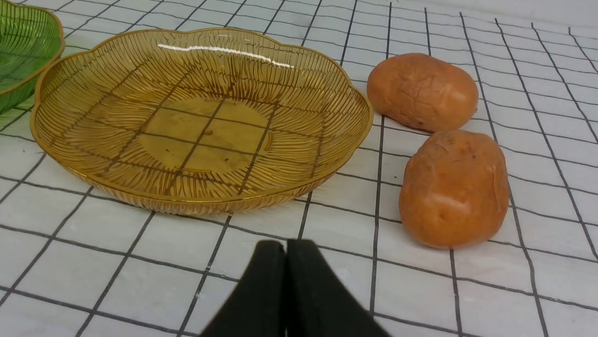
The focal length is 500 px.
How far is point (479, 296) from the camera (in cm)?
29.2
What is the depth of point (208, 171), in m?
0.36
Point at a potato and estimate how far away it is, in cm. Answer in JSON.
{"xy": [453, 201], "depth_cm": 28.7}
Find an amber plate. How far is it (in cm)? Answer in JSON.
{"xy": [206, 121], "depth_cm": 41.6}
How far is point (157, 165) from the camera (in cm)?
36.4
